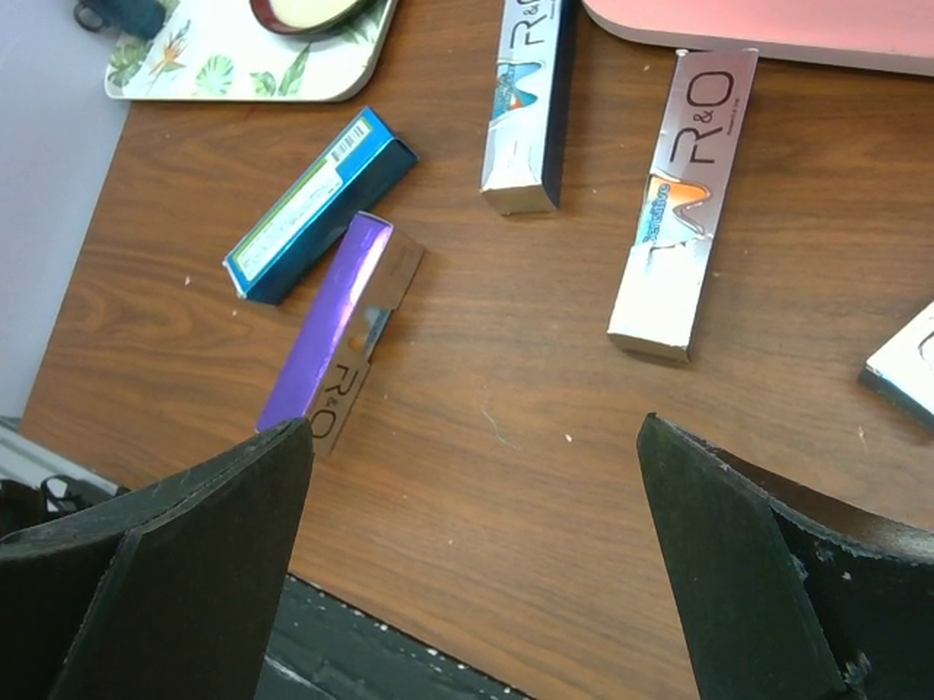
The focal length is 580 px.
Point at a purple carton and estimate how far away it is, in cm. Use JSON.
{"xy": [318, 382], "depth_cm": 42.2}
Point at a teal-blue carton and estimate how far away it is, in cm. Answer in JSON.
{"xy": [368, 159], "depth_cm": 45.8}
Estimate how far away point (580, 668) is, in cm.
34.5
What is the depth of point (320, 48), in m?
0.565
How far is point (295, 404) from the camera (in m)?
0.425
